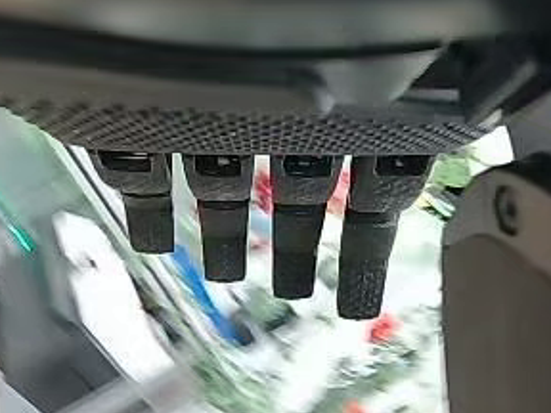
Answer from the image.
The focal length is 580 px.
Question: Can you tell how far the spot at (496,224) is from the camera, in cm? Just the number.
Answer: 7.1

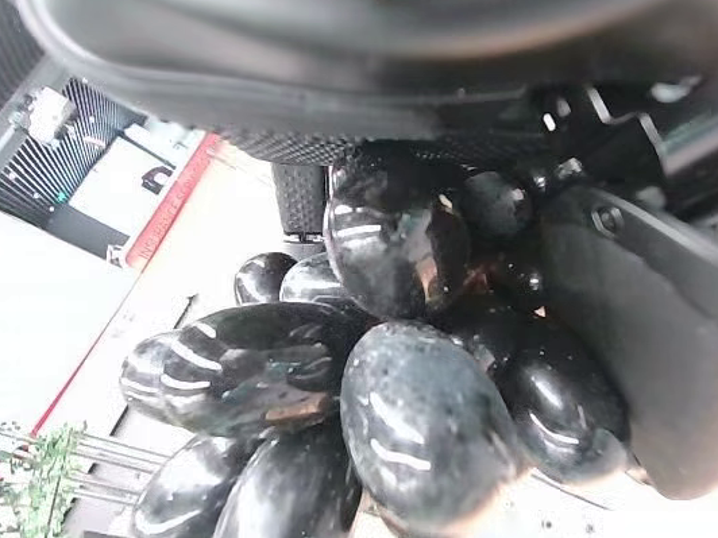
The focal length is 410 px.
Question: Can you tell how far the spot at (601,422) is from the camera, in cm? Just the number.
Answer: 6.7

